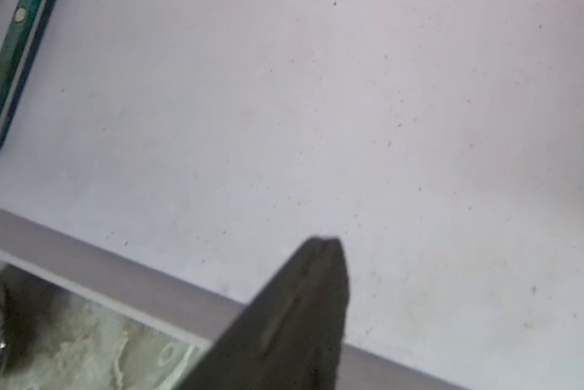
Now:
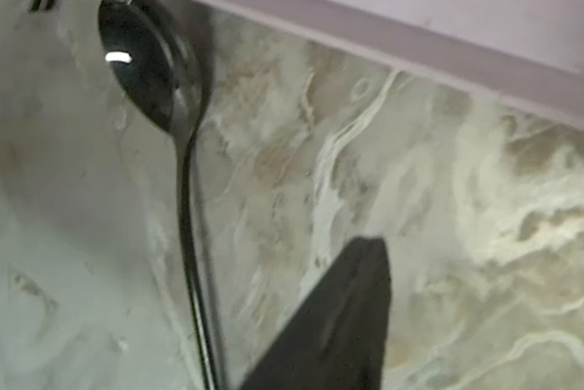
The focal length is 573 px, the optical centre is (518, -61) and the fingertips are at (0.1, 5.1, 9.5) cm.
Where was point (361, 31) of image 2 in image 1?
[168, 302]
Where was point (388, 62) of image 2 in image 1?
[180, 336]
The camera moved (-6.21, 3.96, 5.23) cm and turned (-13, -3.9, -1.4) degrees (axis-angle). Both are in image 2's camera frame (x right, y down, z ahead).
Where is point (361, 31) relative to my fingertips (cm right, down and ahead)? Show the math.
Match in image 1: (168, 302)
Lens distortion: small
With the camera's turn undone = (168, 302) rotated by (13, 3.9, 1.4) degrees = (245, 124)
Shift in x = 245 - 361 = -116 px
Pixels from centre = 245 - 518 = -273 px
Depth = (focal length · move right - pixels from centre · move ahead) / shift = (573 · (-6.21) - (-273) · 5.23) / (-116) = (-3558.33 - (-1427.79)) / (-116) = -2130.54 / (-116) = 18.4 cm
Right of the camera ≈ -5.0 cm
Down from the camera ≈ 2.8 cm
From the fingertips = (right, down, depth) - fingertips = (-5.0, 2.8, 18.4) - (0.1, 5.1, 9.5) = (-5.1, -2.3, 8.9) cm
Between the fingers? no
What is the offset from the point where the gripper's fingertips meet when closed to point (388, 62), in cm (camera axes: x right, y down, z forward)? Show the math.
Match in image 1: (180, 336)
Lens distortion: small
With the camera's turn undone = (180, 336) rotated by (13, 3.9, 1.4) degrees = (258, 151)
Shift in x = 258 - 388 = -130 px
Pixels from centre = 258 - 518 = -260 px
Depth = (focal length · move right - pixels from centre · move ahead) / shift = (573 · (-6.21) - (-260) · 5.23) / (-130) = (-3558.33 - (-1359.8)) / (-130) = -2198.53 / (-130) = 16.9 cm
Right of the camera ≈ -3.8 cm
Down from the camera ≈ 3.4 cm
From the fingertips = (right, down, depth) - fingertips = (-3.8, 3.4, 16.9) - (0.1, 5.1, 9.5) = (-3.9, -1.7, 7.4) cm
Between the fingers? no
